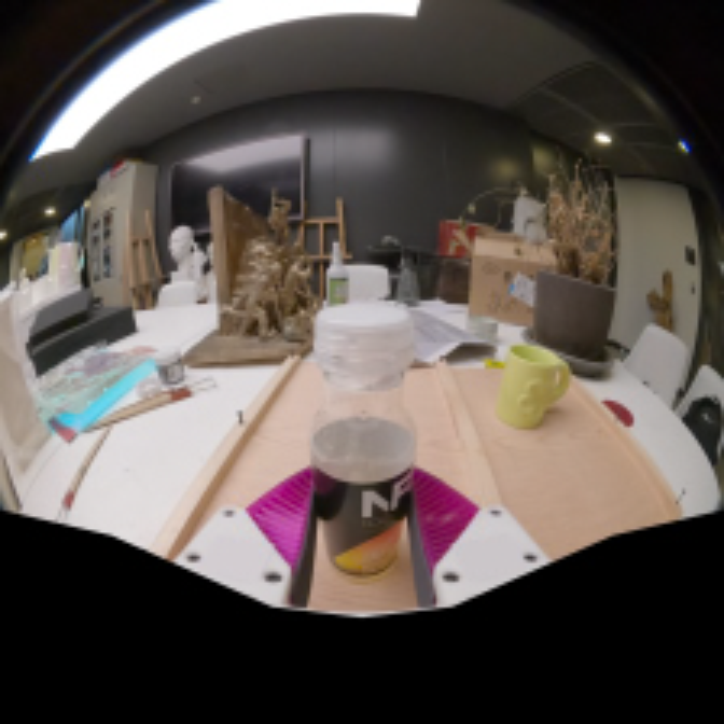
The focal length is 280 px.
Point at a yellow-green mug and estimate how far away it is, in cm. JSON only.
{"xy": [534, 379], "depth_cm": 30.5}
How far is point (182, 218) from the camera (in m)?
2.11
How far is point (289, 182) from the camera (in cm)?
207.1
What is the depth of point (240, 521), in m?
0.09
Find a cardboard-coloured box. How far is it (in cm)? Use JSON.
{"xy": [502, 266], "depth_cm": 78.3}
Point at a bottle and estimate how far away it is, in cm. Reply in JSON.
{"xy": [363, 434], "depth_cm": 10.3}
